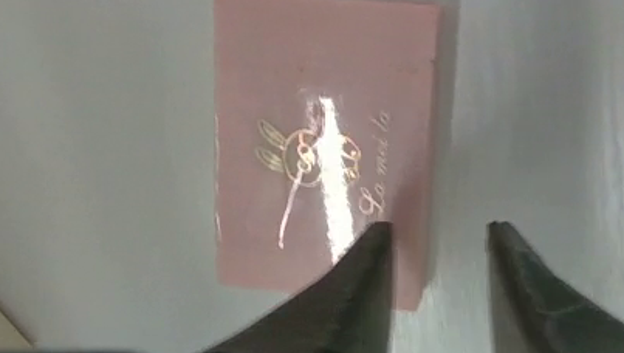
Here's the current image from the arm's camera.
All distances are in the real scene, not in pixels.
* **direct distance pixel (84, 130)–pixel (209, 251):** 5 cm
* **direct distance pixel (442, 205)–pixel (524, 132):** 3 cm
* **direct distance pixel (384, 59)–pixel (154, 287):** 9 cm
* **d_depth(pixel (44, 347), pixel (384, 59)):** 6 cm
* **pixel (209, 251) depth value:** 19 cm
* **nearest pick (pixel (154, 287), pixel (524, 132)):** Pixel (524, 132)
* **farthest of pixel (442, 205) and pixel (84, 130):** Pixel (84, 130)
